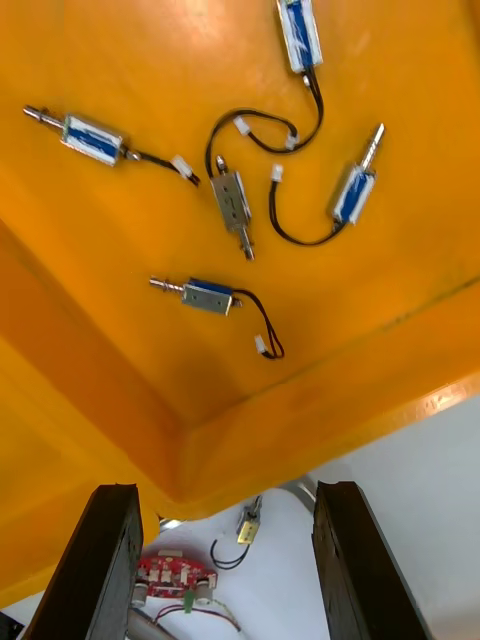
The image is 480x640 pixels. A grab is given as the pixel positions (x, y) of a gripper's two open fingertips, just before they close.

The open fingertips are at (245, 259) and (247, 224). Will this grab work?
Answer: No

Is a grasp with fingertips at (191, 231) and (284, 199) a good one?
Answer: Yes

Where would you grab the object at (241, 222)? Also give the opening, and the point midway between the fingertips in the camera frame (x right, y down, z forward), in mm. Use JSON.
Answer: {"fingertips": [[206, 226], [268, 206]], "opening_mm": 38, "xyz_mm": [4, -54, 228]}

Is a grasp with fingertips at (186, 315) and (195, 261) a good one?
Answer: Yes

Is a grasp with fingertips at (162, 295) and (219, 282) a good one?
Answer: No

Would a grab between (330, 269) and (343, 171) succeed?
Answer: No

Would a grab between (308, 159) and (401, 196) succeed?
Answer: Yes

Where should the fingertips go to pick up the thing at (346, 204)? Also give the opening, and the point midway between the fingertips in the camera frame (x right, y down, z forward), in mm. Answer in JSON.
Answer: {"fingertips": [[321, 175], [380, 199]], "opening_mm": 38, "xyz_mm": [69, -70, 223]}

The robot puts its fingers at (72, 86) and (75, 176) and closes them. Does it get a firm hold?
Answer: Yes

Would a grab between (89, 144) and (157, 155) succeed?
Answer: No

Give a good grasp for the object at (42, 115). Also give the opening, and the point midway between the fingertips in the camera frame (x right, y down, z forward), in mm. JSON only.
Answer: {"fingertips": [[74, 169], [91, 98]], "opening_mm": 38, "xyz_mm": [-78, -93, 207]}

